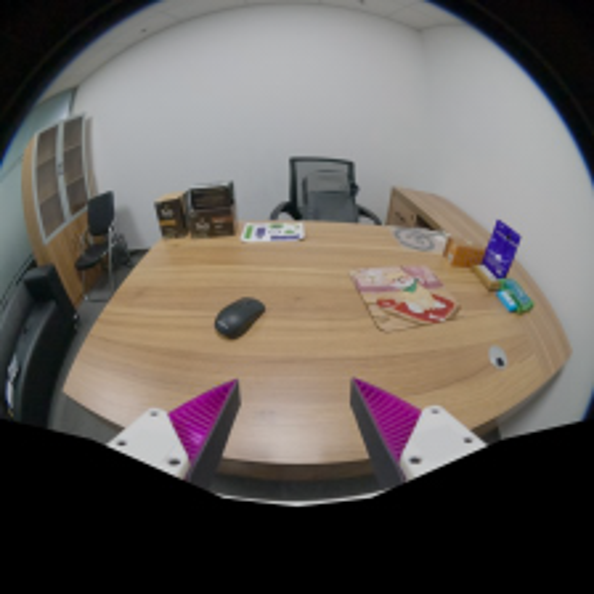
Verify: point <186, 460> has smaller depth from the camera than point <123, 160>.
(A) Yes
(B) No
A
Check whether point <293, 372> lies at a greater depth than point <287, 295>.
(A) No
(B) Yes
A
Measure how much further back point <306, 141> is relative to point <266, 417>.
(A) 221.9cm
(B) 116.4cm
B
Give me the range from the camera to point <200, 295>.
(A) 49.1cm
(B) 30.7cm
A
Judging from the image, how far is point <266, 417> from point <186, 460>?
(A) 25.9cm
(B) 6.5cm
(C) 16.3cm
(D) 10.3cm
A
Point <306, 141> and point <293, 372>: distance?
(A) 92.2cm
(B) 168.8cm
B
